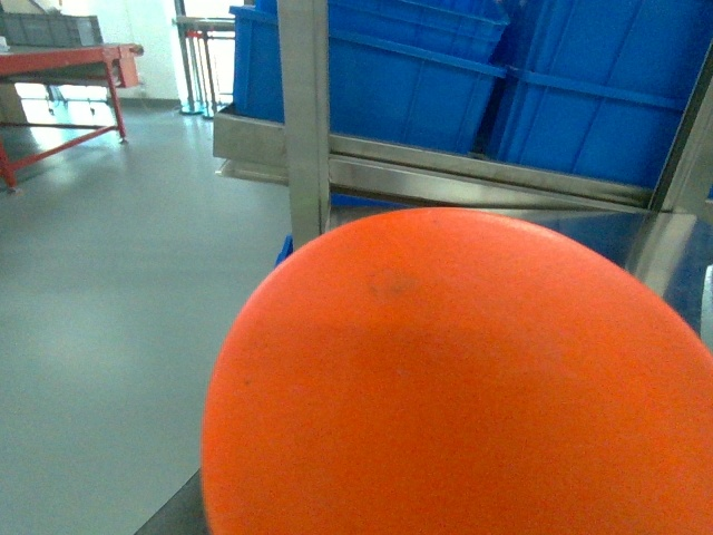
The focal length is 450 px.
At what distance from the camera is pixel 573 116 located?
756 mm

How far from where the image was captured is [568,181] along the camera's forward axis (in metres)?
0.775

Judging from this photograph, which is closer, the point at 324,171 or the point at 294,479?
the point at 294,479

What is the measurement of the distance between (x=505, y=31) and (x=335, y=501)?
3.117ft

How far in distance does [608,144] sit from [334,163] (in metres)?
0.483

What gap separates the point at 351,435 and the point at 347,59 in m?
0.803

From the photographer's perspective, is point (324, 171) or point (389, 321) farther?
point (324, 171)

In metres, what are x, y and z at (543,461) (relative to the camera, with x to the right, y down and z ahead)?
(0.024, 0.025, 0.059)

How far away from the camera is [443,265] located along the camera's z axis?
0.247 ft

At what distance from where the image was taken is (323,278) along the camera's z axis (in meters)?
0.075

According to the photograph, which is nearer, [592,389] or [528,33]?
[592,389]

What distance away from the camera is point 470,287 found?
7.2cm

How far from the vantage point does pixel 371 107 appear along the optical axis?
80.3cm

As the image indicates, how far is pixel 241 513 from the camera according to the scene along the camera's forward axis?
0.197 ft

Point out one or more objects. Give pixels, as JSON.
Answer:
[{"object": "red bench", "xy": [68, 61]}]

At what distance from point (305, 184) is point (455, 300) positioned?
67.4 cm

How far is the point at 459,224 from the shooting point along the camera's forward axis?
83 millimetres

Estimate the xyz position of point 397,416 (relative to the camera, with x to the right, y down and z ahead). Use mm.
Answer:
(5, 20, 63)
